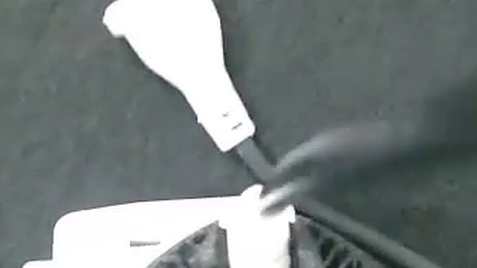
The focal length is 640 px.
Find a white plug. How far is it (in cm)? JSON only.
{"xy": [167, 17], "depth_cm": 13.9}
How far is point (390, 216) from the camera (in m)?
0.15
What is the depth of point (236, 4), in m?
0.15
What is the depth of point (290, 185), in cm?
14.5
